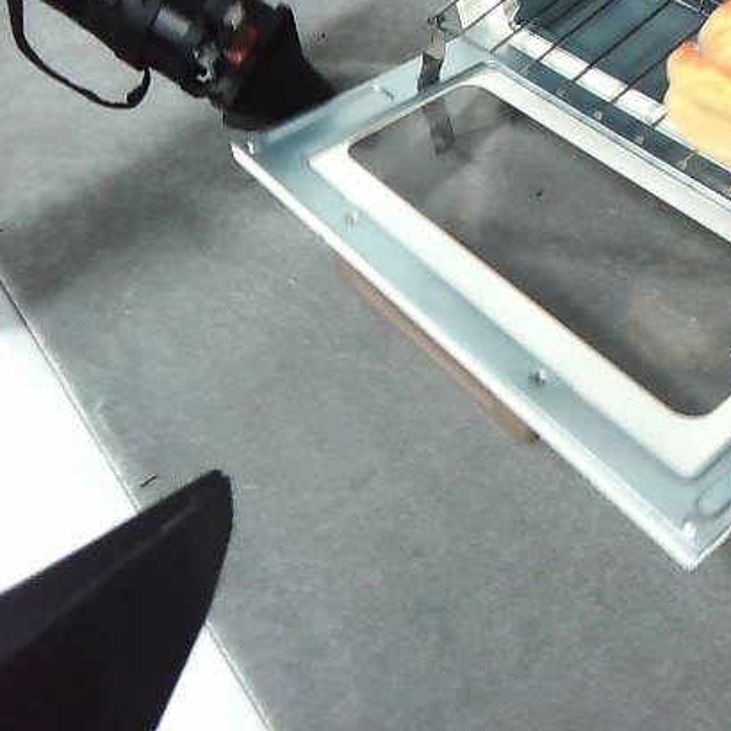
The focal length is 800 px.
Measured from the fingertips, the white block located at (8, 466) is 37.2 centimeters away.
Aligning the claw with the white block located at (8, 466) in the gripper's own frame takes 23.9 centimeters to the left and 15.1 centimeters down.
